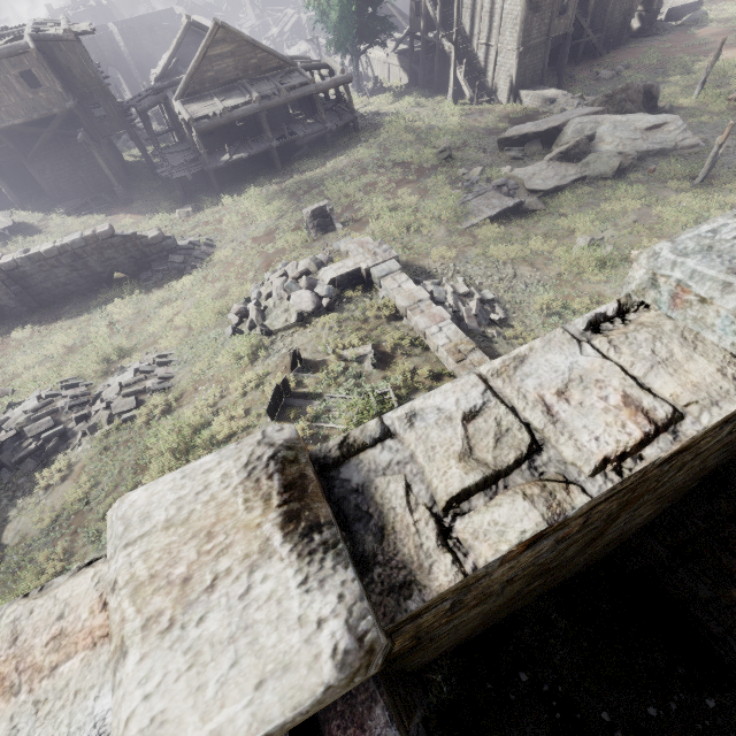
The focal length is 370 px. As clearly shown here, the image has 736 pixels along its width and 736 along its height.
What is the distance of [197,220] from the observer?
2297cm

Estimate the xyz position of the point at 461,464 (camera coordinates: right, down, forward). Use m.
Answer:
(0.33, 0.34, 1.31)

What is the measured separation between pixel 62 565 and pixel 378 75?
162ft

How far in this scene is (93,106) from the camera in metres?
32.0

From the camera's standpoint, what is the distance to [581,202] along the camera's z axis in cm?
1636

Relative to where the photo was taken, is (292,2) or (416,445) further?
(292,2)

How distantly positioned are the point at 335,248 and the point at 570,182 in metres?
12.1

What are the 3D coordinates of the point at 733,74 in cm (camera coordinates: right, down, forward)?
(2626, -2113, 2647)

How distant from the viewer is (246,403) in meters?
9.92

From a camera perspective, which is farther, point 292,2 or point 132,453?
point 292,2

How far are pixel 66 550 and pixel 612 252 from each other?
61.6 ft

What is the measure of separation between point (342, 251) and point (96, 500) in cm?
1102

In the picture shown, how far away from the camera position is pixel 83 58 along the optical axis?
24.1m

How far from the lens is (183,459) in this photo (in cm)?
938

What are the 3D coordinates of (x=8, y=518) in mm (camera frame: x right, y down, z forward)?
(-9811, 4097, 10047)

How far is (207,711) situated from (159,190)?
1349 inches

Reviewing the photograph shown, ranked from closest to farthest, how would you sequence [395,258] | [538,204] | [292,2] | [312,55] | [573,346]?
[573,346] → [395,258] → [538,204] → [312,55] → [292,2]

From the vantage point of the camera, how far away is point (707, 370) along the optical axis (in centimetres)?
142

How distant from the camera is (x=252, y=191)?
24.6m

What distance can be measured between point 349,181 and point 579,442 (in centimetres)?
2323

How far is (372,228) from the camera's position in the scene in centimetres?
1628

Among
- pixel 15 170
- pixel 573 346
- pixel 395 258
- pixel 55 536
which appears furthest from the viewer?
pixel 15 170
